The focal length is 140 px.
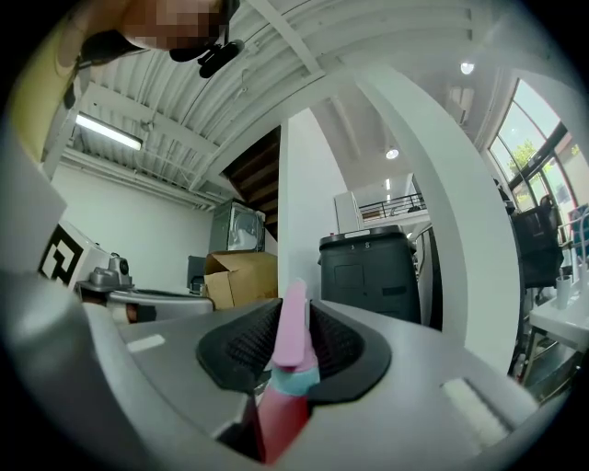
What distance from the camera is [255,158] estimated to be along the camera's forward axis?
70.68 inches

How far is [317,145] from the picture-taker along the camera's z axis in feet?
6.240

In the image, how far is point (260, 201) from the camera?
2397 mm

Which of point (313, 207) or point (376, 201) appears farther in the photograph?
point (376, 201)

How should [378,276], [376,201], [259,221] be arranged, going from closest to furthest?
[378,276] → [259,221] → [376,201]

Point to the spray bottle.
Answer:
(285, 405)

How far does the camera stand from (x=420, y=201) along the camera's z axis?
395.0 cm

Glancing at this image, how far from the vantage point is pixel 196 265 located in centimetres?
244.9

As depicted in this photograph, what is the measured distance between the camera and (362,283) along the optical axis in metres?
0.643

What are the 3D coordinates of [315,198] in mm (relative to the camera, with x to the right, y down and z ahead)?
(189, -348, 1349)

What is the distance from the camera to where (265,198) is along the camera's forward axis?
2.315 m

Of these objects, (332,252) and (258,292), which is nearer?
(332,252)

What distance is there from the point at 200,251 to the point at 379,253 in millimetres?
3303

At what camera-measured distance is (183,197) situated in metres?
2.345

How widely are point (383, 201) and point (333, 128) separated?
3.340m

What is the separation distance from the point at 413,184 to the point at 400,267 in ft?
19.243

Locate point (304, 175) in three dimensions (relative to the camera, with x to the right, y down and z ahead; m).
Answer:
(0.075, -0.546, 1.249)

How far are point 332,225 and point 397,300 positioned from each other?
1.192 metres
